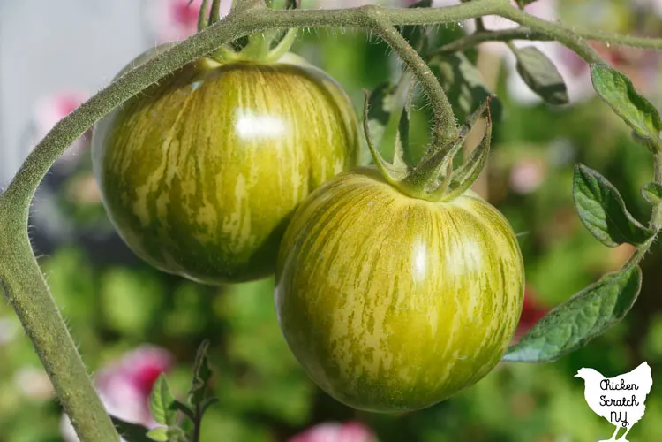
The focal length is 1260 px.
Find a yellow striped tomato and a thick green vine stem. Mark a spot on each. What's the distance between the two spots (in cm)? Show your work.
Yellow striped tomato: pixel (220, 163), depth ≈ 26.2 cm
Thick green vine stem: pixel (424, 77), depth ≈ 24.1 cm
Difference in the image plane ≈ 4.4 cm
Depth difference = 26.2 - 24.1 = 2.1 cm
Distance = √(difference in the image plane² + depth difference²) = √(4.4² + 2.1²) = 4.9 cm
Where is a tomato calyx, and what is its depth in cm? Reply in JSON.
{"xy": [434, 161], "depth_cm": 24.5}
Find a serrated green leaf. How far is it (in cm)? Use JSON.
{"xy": [578, 319], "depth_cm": 25.2}
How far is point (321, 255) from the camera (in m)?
0.247
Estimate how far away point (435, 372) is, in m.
0.248
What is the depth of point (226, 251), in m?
0.273
